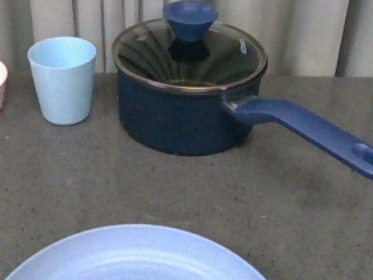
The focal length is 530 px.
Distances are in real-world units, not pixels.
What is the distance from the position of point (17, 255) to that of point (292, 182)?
0.272 metres

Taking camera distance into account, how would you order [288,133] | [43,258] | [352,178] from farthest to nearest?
1. [288,133]
2. [352,178]
3. [43,258]

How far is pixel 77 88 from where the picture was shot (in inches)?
22.55

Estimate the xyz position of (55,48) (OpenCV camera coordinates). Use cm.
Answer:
(-15.4, -10.7, 60.7)

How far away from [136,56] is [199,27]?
7.5 centimetres

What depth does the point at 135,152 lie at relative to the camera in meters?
0.571

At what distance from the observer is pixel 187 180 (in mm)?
539

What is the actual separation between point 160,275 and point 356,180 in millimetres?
240

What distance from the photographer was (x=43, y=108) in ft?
1.962

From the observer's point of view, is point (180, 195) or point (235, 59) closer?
point (180, 195)

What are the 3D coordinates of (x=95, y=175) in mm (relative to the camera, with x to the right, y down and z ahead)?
(-92, 35, 536)

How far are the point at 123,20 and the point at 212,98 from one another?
205mm

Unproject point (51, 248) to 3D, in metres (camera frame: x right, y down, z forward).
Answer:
(-0.104, 0.083, 0.409)

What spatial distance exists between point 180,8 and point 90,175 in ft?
0.654

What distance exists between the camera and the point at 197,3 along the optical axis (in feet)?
1.875

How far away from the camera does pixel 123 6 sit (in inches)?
25.41

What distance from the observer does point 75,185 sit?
0.521 m

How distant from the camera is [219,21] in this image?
63.3cm

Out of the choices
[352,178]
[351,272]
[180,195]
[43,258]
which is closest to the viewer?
[43,258]

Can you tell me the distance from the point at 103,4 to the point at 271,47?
0.807 ft

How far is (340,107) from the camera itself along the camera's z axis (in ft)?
2.213

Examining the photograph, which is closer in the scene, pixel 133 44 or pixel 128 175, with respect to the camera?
pixel 128 175

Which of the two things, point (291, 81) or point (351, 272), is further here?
point (291, 81)
